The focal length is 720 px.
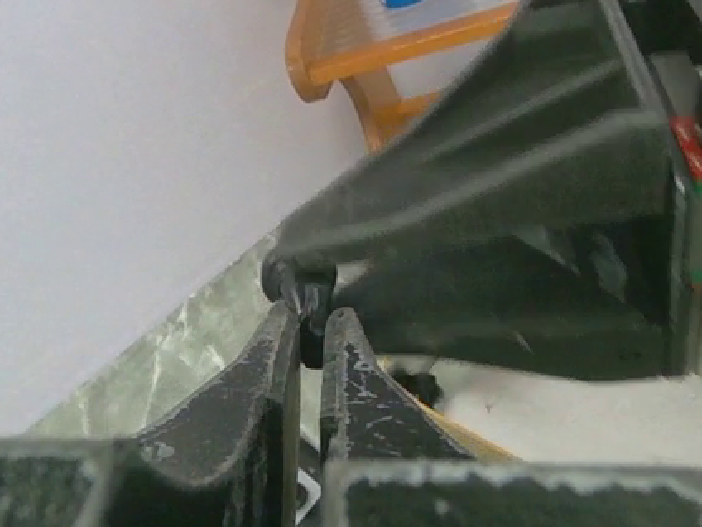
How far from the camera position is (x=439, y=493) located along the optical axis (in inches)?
1.33

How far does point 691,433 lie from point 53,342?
43.4cm

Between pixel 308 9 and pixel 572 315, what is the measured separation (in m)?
0.33

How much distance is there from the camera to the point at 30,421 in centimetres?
55.9

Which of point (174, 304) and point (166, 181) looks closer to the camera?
point (166, 181)

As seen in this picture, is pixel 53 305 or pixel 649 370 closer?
pixel 649 370

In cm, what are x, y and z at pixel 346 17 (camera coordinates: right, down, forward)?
(-0.3, -15.7, 45.1)

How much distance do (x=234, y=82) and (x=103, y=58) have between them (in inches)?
3.74

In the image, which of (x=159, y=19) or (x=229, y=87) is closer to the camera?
(x=159, y=19)

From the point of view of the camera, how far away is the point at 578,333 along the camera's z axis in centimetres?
16.0

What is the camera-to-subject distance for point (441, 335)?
16.3cm

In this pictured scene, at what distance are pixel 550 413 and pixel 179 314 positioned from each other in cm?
30.6

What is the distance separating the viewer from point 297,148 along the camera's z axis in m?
0.57

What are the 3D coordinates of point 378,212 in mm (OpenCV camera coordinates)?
(6, -11, 153)

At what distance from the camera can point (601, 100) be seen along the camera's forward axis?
14.5cm

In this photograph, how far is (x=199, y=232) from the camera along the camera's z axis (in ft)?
1.85

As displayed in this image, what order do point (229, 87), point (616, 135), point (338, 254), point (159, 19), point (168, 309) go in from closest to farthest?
point (616, 135)
point (338, 254)
point (159, 19)
point (229, 87)
point (168, 309)

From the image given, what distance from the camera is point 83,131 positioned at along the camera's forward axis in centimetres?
47.7

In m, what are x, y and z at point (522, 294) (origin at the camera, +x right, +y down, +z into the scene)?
(0.039, 0.007, 0.164)

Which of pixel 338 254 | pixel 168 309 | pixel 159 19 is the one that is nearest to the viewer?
pixel 338 254

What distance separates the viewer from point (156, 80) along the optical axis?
487mm

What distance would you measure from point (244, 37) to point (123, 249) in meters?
0.18

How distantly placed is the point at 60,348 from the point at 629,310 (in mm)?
482
